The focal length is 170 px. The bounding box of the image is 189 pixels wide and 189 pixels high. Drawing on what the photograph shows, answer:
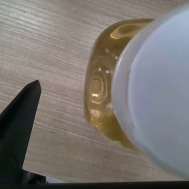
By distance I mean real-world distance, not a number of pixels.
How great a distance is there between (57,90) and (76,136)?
59 millimetres

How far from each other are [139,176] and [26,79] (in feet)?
0.591

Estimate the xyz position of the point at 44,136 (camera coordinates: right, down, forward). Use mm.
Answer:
(-59, 50, 205)

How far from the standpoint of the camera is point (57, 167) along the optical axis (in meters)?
0.204

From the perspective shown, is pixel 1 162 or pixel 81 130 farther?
pixel 81 130

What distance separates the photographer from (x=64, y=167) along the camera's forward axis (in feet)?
0.671

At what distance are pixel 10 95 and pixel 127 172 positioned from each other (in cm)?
16.8

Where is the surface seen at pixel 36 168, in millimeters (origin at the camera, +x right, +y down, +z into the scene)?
(-70, 88, 203)

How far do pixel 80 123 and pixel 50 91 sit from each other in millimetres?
52

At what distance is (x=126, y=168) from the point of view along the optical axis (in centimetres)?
20.7

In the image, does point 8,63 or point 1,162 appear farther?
point 8,63

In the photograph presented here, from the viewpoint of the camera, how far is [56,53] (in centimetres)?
20.4

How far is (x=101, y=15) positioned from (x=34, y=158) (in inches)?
7.39

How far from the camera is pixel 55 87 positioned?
205 mm

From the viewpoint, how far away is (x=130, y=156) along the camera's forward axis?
0.681 ft

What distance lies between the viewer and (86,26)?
0.204 meters

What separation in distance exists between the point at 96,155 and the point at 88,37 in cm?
14.1

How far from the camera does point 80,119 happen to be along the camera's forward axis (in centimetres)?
20.6

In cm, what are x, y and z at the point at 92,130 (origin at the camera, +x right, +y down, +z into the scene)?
(-0.2, 4.3, 20.6)

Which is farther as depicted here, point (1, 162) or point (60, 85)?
point (60, 85)

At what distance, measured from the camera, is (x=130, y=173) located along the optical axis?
20.8cm
